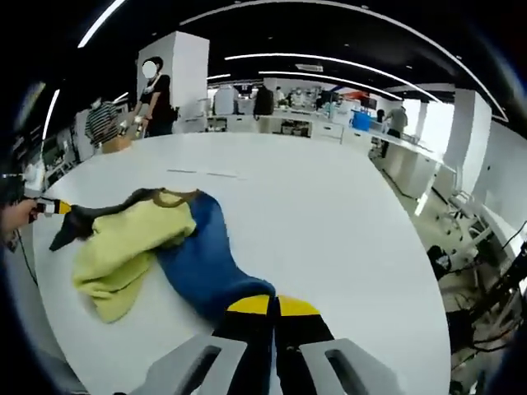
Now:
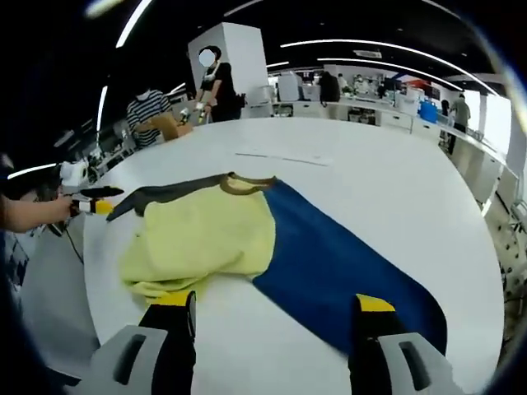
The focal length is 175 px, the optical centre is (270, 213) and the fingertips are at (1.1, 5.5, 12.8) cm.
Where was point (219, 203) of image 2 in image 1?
[151, 215]
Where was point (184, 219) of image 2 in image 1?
[123, 229]
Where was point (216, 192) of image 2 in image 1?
[150, 206]
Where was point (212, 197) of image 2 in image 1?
[145, 210]
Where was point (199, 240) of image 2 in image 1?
[137, 247]
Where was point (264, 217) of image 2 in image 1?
[188, 226]
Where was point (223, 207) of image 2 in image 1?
[155, 218]
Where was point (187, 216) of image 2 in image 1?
[126, 226]
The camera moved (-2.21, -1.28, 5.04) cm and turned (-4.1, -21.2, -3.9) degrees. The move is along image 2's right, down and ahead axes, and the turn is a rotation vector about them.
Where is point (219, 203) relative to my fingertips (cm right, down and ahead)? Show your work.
Same point in image 1: (151, 215)
Lens distortion: too large to triangulate
Estimated depth ≈ 28.7 cm
Right of the camera ≈ -8.7 cm
Down from the camera ≈ -1.7 cm
From the fingertips = (right, down, depth) - fingertips = (-8.7, -1.7, 28.7) - (1.1, 5.5, 12.8) = (-9.8, -7.2, 15.9) cm
Would closing now pinch that exact spot? no
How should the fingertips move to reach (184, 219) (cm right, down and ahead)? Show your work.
Same point in image 1: (123, 229)
Lens distortion: too large to triangulate
Estimated depth ≈ 27.2 cm
Right of the camera ≈ -14.7 cm
Down from the camera ≈ 1.0 cm
From the fingertips = (right, down, depth) - fingertips = (-14.7, 1.0, 27.2) - (1.1, 5.5, 12.8) = (-15.8, -4.5, 14.4) cm
Would closing now pinch that exact spot? no
